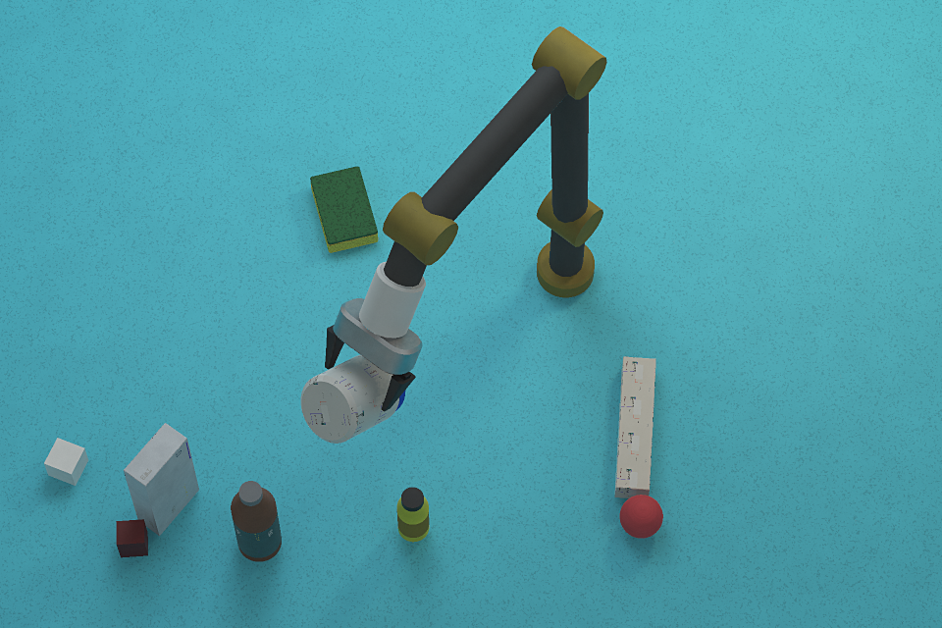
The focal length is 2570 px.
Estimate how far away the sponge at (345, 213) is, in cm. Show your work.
Physical span ≈ 11.7 cm
Endpoints: (334, 172), (354, 247)
Span in pixels = √((354 - 334)² + (247 - 172)²) = 78 px
Depth = focal length × physical span / span in pixels = 2570 × 11.7 / 78 = 385.5 cm
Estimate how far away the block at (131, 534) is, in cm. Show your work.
Physical span ≈ 4.9 cm
Endpoints: (131, 520), (133, 555)
Span in pixels = √((133 - 131)² + (555 - 520)²) = 35 px
Depth = focal length × physical span / span in pixels = 2570 × 4.9 / 35 = 359.8 cm
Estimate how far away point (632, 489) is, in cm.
347.0
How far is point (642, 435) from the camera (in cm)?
350.4
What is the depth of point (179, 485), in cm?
342.2
